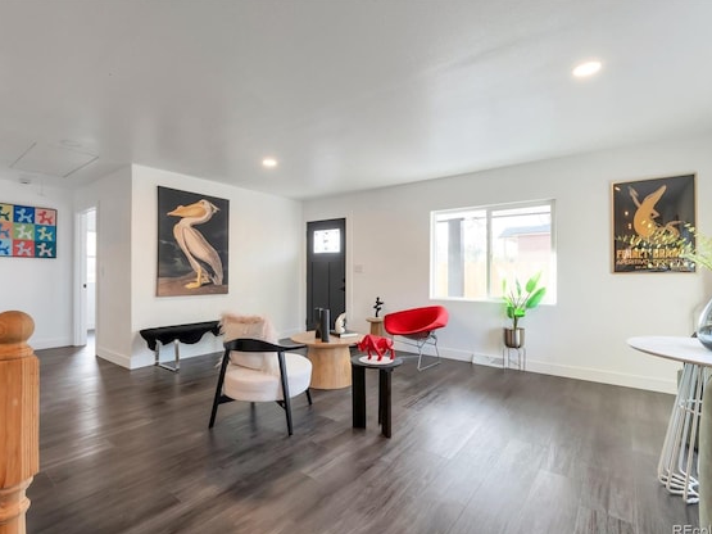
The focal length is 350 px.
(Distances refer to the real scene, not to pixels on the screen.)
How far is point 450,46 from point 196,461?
2973 millimetres

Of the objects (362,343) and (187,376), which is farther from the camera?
(187,376)

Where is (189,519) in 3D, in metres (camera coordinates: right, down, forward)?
(-0.81, 1.23, 1.70)

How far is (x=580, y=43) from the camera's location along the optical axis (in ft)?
6.93

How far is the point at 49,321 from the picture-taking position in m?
5.25

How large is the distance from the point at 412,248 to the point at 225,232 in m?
2.79

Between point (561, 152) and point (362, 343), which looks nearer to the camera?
point (362, 343)

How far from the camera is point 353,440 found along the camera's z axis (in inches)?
98.8

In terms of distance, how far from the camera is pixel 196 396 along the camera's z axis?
334cm

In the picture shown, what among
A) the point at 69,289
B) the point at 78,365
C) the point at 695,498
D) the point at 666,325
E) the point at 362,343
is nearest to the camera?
the point at 695,498

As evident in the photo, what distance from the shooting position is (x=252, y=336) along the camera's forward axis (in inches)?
102

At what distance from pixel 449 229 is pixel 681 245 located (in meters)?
2.43

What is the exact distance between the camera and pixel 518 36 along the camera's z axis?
2051 mm

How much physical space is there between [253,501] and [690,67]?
3752mm

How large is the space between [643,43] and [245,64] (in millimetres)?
2387

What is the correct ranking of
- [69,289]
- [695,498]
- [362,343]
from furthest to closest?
1. [69,289]
2. [362,343]
3. [695,498]

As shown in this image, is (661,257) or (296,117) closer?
(296,117)

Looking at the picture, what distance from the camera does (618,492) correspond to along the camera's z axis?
1978mm

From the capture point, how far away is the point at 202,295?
194 inches

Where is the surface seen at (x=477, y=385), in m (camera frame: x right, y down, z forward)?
(1.28, 1.25, 3.79)

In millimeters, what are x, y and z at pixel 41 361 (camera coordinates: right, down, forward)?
(-4076, 1222, 4464)

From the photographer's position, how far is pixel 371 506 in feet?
5.97

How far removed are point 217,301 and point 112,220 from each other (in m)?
1.71
